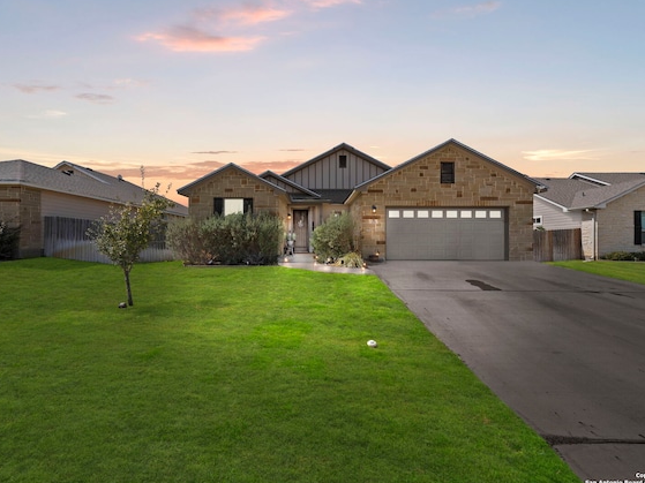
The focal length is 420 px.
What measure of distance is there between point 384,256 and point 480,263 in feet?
15.3

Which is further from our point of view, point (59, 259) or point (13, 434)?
point (59, 259)

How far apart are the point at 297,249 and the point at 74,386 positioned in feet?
70.7

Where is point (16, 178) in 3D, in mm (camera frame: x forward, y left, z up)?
(19441, 14218, 2952)

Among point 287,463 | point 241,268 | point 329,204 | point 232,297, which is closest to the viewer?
point 287,463

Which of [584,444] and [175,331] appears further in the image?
[175,331]

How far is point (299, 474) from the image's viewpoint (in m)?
3.64

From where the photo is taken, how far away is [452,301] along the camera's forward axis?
38.7ft

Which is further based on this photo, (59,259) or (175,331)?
(59,259)

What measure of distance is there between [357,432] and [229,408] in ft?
5.01

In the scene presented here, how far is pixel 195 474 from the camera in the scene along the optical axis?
362cm

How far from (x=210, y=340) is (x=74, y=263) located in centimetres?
1551

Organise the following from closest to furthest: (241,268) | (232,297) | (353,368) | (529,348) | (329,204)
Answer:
(353,368) → (529,348) → (232,297) → (241,268) → (329,204)

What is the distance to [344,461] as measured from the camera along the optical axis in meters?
3.82

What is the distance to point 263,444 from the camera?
411 centimetres

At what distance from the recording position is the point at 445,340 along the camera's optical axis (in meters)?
8.14

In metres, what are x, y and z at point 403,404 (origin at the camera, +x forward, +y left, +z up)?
(5.06, -0.96, -1.93)

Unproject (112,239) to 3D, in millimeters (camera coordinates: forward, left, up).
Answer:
(10694, 5349, 60)

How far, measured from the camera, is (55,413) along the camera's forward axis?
188 inches

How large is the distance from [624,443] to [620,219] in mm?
25912

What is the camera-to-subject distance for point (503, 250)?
22506 millimetres

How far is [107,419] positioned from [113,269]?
15238 mm

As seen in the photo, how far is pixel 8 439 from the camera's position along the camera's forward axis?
165 inches
